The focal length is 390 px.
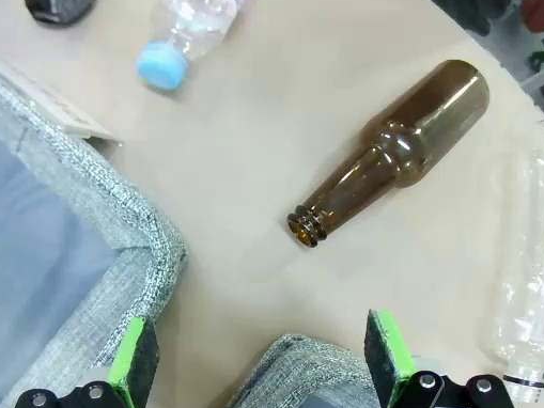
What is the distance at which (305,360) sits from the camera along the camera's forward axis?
0.226 m

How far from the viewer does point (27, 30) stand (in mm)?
248

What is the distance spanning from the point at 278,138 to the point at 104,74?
5.34 inches

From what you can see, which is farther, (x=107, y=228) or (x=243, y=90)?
(x=243, y=90)

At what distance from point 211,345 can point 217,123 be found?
0.492 ft

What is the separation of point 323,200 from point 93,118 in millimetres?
167

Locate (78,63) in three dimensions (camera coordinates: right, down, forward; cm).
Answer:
(-14.2, -10.7, 25.2)

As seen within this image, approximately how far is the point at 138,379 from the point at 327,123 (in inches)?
8.75

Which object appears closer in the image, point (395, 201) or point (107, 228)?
point (107, 228)

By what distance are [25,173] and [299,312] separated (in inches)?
8.24

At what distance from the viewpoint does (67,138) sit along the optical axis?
155mm

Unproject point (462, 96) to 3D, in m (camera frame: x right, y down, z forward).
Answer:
(0.136, -0.078, 0.249)

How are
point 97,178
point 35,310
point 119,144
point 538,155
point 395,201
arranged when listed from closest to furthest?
point 97,178 < point 35,310 < point 119,144 < point 395,201 < point 538,155

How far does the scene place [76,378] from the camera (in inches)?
7.46

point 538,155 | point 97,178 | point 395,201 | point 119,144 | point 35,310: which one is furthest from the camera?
point 538,155

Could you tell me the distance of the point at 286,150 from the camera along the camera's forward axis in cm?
27.0

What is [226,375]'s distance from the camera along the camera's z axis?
0.777 ft

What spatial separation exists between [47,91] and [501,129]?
1.262 feet

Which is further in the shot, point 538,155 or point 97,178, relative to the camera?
point 538,155

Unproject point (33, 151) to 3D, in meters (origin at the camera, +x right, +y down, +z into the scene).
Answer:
(-0.151, -0.035, 0.214)

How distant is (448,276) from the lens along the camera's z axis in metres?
0.279

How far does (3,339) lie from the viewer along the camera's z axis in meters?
0.203

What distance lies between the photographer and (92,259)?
0.736 feet
